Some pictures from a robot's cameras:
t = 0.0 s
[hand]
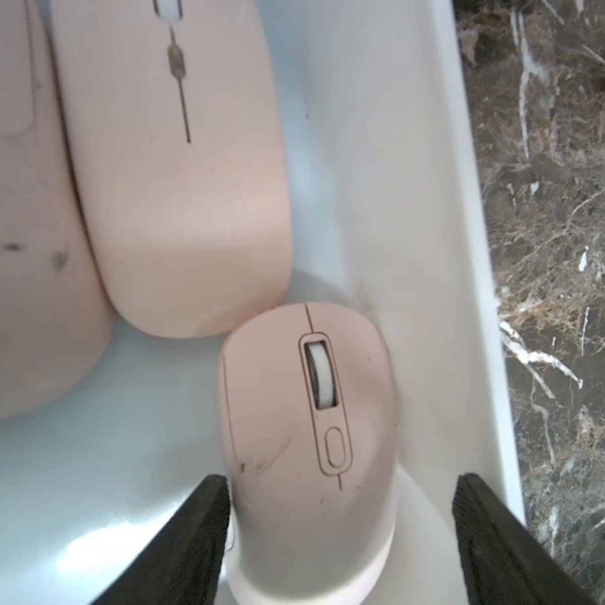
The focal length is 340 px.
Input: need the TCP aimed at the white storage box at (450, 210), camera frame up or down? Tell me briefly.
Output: I'd say up.
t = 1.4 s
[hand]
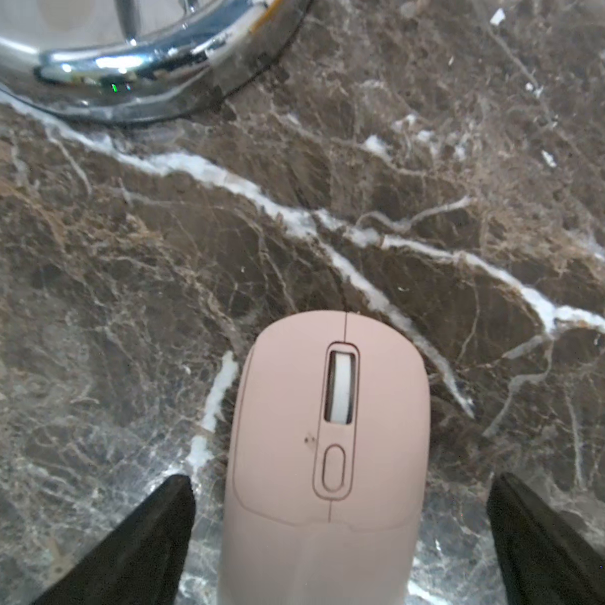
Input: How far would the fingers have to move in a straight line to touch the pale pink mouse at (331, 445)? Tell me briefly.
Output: That's about 1.5 centimetres.
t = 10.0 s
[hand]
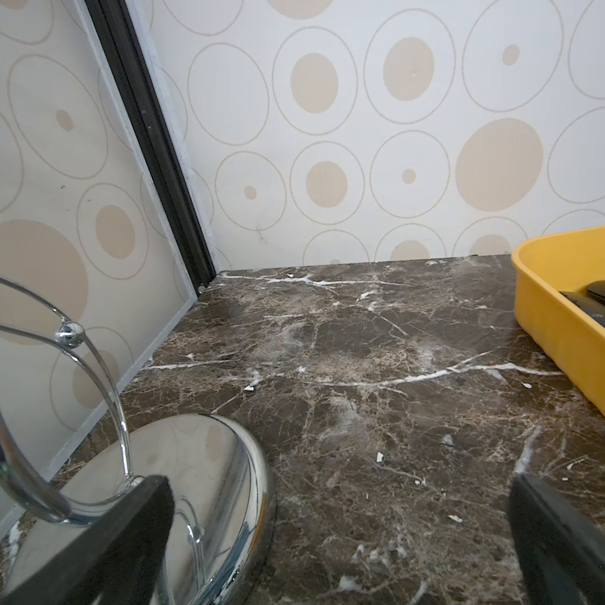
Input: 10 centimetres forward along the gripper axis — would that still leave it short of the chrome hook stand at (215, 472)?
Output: No
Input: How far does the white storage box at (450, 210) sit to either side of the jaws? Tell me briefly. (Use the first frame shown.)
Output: Approximately 2.8 centimetres to the right.
